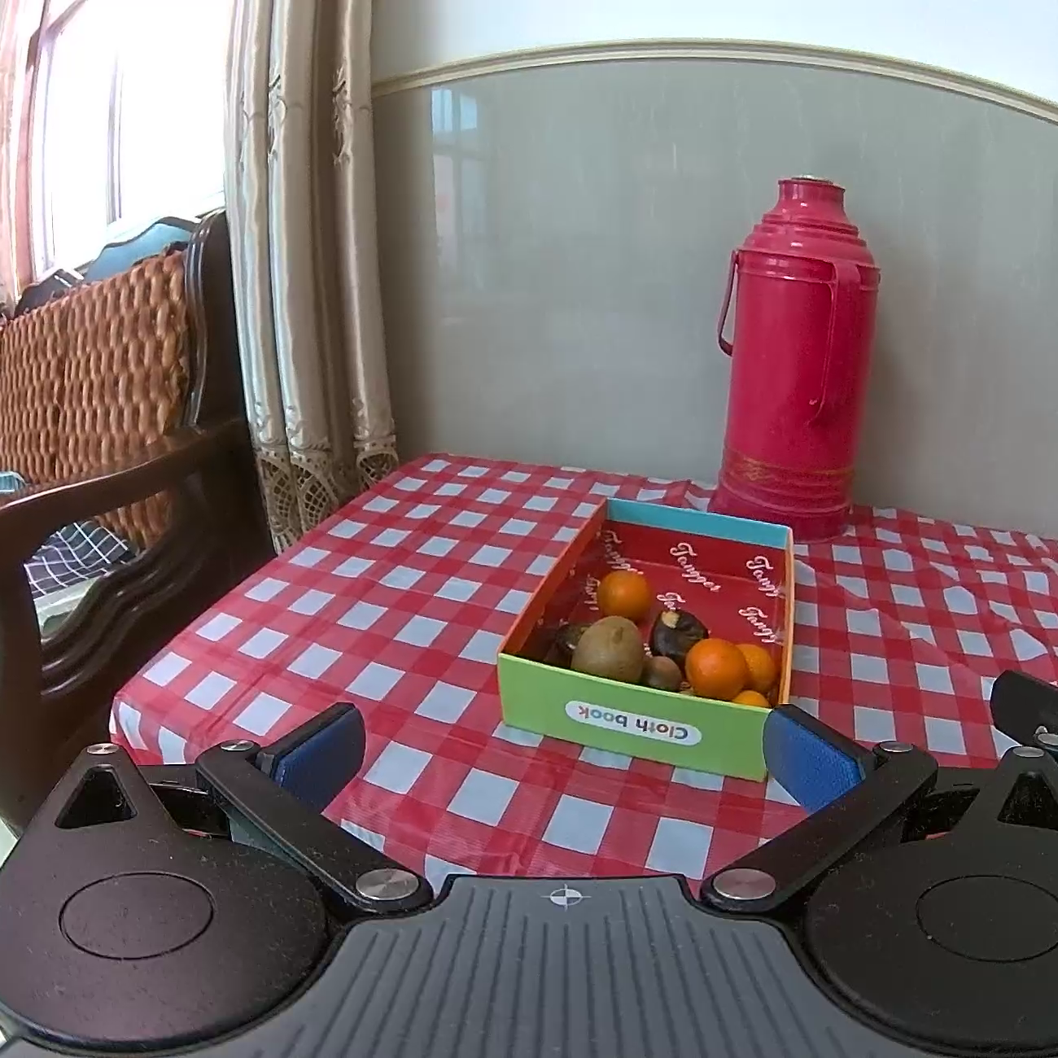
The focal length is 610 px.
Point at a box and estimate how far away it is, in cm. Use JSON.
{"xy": [727, 570], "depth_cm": 52.5}
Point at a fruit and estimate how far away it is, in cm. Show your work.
Pixel: (609, 652)
Opposite edges: (579, 639), (643, 654)
Apparent size = √((643 - 579)² + (654 - 639)²) = 66 px
Real size ≈ 3.9 cm
Distance from the camera = focal length · real size / apparent size = 610 · 3.9 / 66 = 36.0 cm
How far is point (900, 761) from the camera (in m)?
0.09
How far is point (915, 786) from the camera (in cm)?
7.8
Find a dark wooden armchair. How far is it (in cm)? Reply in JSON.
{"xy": [107, 395], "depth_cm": 80.6}
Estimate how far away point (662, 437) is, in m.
0.75
